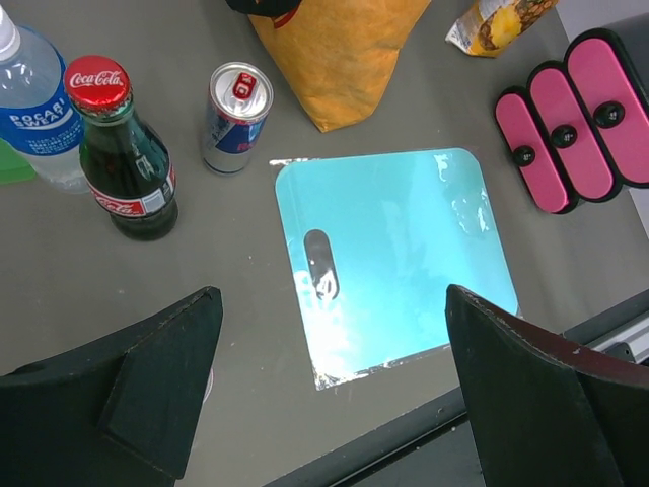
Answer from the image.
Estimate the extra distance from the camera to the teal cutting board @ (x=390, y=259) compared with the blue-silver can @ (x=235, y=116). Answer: 6.7 inches
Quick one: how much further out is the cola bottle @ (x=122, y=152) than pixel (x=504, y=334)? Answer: 5.2 inches
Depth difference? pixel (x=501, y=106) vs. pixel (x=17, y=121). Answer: 12.7 inches
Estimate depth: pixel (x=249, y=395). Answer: 16.0 inches
